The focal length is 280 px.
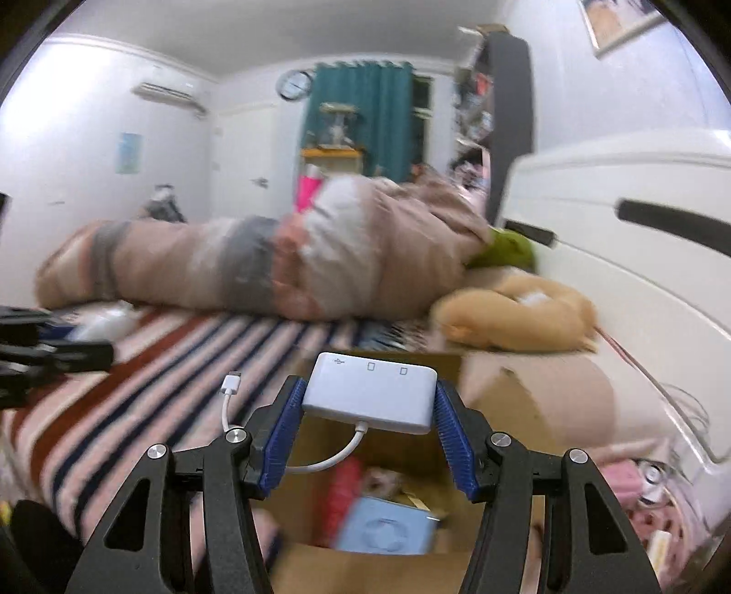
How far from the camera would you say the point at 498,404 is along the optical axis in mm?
219

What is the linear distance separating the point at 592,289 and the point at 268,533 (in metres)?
0.79

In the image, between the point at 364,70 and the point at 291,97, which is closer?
the point at 364,70

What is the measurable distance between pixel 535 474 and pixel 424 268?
1.846 feet

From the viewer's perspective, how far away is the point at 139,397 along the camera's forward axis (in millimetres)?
355

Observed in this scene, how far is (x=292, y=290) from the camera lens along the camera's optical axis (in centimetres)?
65.8

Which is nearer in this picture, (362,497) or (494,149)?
(362,497)

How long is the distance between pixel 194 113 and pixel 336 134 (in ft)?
6.04

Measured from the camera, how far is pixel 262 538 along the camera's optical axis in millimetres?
207

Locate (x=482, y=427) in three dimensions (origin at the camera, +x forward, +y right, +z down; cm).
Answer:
(8.3, 4.0, 3.9)

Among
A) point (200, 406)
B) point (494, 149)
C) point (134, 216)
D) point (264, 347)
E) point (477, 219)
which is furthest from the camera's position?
point (134, 216)

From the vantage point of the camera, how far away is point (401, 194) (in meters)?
0.75

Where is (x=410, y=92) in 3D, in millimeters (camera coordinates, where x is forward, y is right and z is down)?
(2235, 472, -2282)

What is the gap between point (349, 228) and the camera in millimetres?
573

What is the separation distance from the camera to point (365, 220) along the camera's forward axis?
0.57 metres

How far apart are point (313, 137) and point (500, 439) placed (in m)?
3.13

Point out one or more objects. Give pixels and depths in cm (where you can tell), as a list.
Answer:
- white USB adapter (371, 390): 10.9 cm
- open cardboard box (365, 567)

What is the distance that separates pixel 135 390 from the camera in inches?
14.44
